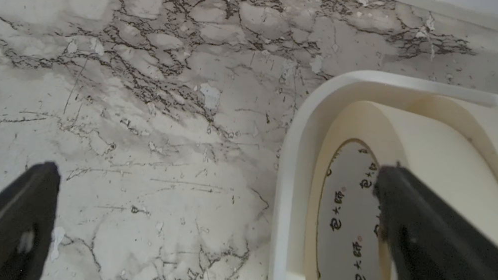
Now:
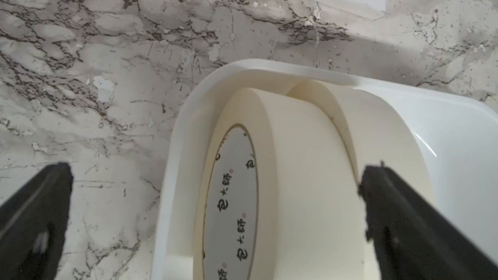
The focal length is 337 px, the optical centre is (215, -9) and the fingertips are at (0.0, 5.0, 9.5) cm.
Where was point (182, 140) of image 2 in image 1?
[296, 151]
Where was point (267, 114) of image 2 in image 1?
[395, 130]
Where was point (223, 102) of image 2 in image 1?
[332, 114]
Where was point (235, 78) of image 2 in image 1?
[348, 90]
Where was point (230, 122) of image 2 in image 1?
[344, 136]
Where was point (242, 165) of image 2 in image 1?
[356, 184]
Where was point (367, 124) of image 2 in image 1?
out of view
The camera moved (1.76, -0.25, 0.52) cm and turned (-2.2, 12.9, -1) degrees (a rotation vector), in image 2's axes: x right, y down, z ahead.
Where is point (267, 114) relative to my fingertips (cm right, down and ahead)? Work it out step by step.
In image 1: (395, 130)
Lens distortion: small
With the camera's turn undone = (395, 130) rotated by (2.2, -12.9, 1) degrees = (303, 106)
Disparity in x = 303 - 267 = 36 px
Pixels from centre = 303 - 215 = 88 px
Depth = (focal length * move right - pixels from centre * move ahead) / disparity = (337 * 1.76 - 88 * 0.52) / 36 = (593.12 - 45.76) / 36 = 547.36 / 36 = 15.2 cm
Right of the camera ≈ 2.3 cm
Down from the camera ≈ 5.2 cm
From the fingertips = (right, down, depth) - fingertips = (2.3, 5.2, 15.2) - (0.0, 5.0, 9.5) = (2.3, 0.2, 5.7) cm
Between the fingers? no
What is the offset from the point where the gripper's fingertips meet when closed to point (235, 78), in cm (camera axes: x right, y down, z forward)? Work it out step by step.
In image 1: (348, 90)
Lens distortion: small
With the camera's turn undone = (348, 90) rotated by (2.2, -12.9, 1) degrees = (264, 72)
Disparity in x = 264 - 235 = 29 px
Pixels from centre = 264 - 215 = 49 px
Depth = (focal length * move right - pixels from centre * move ahead) / disparity = (337 * 1.76 - 49 * 0.52) / 29 = (593.12 - 25.48) / 29 = 567.64 / 29 = 19.6 cm
Right of the camera ≈ 1.1 cm
Down from the camera ≈ 4.8 cm
From the fingertips = (right, down, depth) - fingertips = (1.1, 4.8, 19.6) - (0.0, 5.0, 9.5) = (1.1, -0.2, 10.1) cm
Between the fingers? no
